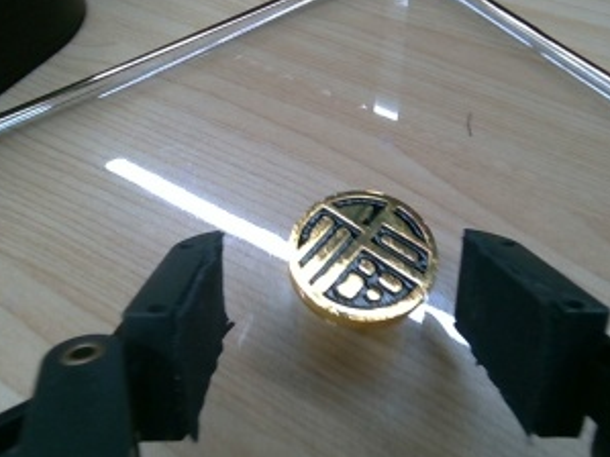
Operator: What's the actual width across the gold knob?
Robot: 2.8 cm
